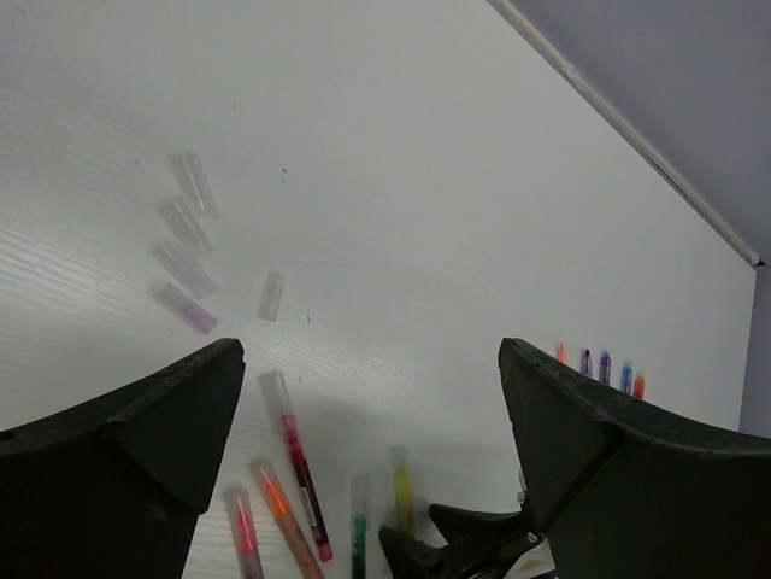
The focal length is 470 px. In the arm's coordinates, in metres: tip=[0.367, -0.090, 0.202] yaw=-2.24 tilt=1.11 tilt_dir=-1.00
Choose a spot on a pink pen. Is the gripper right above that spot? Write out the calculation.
Pink pen: pixel (271, 380)
Where the gripper would land: (223, 351)
Gap right in the image ~ 0.034 m
Gap up in the image ~ -0.020 m
Image right, in the arm's axes = (cos(yaw), sin(yaw)) = (cos(-2.24), sin(-2.24)) = (-0.620, -0.784)
Image up, in the arm's axes = (-sin(yaw), cos(yaw)) = (0.784, -0.620)
Move = gap right * image right + gap up * image up = 0.034 * (-0.620, -0.784) + (-0.020) * (0.784, -0.620) = (-0.037, -0.014) m
Target = tip + move = (0.367, -0.090) + (-0.037, -0.014) = (0.330, -0.104) m
Distance to move = sqrt((-0.037)**2 + (-0.014)**2) = 0.040 m
Lined up (within 0.02 m)? 0.040 >= 0.02, so no
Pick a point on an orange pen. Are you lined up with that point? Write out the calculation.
Orange pen: pixel (263, 473)
Where the gripper would land: (223, 351)
Gap right in the image ~ 0.030 m
Gap up in the image ~ -0.082 m
Image right, in the arm's axes = (cos(yaw), sin(yaw)) = (cos(-2.24), sin(-2.24)) = (-0.620, -0.784)
Image up, in the arm's axes = (-sin(yaw), cos(yaw)) = (0.784, -0.620)
Move = gap right * image right + gap up * image up = 0.030 * (-0.620, -0.784) + (-0.082) * (0.784, -0.620) = (-0.083, 0.027) m
Target = tip + move = (0.367, -0.090) + (-0.083, 0.027) = (0.284, -0.063) m
Distance to move = sqrt((-0.083)**2 + 0.027**2) = 0.087 m
Lined up (within 0.02 m)? 0.087 >= 0.02, so no
